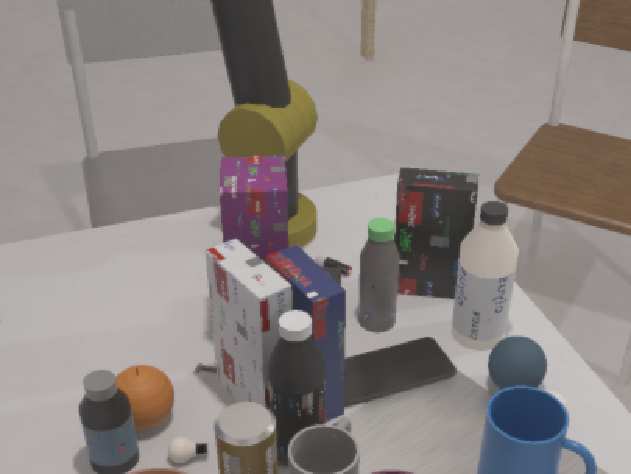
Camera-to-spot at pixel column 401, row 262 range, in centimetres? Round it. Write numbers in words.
one hundred fourteen centimetres
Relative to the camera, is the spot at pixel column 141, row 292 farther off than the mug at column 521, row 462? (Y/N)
Y
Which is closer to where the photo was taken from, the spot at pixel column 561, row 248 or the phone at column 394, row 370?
the phone at column 394, row 370
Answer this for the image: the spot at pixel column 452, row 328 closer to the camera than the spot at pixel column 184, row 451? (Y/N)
N
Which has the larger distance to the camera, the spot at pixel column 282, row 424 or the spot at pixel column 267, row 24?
the spot at pixel column 267, row 24
